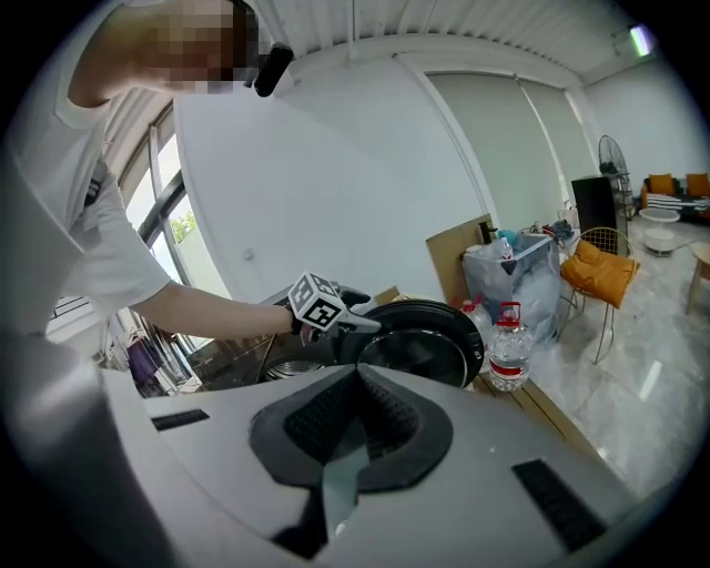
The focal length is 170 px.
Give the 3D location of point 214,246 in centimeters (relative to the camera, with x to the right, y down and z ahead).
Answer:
(-132.5, -33.1, 125.9)

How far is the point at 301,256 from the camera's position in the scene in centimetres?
127.6

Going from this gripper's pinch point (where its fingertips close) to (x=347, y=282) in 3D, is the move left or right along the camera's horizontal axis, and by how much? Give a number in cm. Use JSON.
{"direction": "left", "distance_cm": 7.7}

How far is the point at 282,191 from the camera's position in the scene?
3.774 feet

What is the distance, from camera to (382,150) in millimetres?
1071

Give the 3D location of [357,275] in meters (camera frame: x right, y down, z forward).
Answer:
(-0.006, -0.054, 1.305)

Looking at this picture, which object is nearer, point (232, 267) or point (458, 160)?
point (458, 160)

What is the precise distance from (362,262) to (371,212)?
1.246ft

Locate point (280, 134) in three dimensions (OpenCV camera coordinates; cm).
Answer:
(-63.2, -119.3, 102.5)

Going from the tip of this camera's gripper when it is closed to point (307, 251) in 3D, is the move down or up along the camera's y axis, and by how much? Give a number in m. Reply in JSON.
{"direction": "up", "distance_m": 0.297}

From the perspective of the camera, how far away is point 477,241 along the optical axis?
1.19m

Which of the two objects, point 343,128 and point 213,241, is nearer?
point 343,128

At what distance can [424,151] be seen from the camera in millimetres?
1065

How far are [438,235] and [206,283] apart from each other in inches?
102.70

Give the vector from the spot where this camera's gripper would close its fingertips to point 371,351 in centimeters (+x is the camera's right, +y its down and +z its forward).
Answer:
(4.4, 14.9, 36.9)

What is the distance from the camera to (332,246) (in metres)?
1.25

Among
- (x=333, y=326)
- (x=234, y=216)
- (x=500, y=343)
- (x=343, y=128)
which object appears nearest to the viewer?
(x=333, y=326)

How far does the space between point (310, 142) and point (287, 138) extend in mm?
200

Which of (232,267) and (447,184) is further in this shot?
(232,267)

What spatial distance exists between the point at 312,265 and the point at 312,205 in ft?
1.51

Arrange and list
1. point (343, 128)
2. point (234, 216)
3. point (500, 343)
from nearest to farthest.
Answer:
point (500, 343) < point (343, 128) < point (234, 216)

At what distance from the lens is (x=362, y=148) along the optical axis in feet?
3.50

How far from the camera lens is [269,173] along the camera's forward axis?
111.1cm

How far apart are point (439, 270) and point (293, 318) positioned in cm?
125.2

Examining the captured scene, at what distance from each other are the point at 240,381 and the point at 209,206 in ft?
5.16

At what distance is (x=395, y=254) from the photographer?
1.26m

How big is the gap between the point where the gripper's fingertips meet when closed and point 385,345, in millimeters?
394
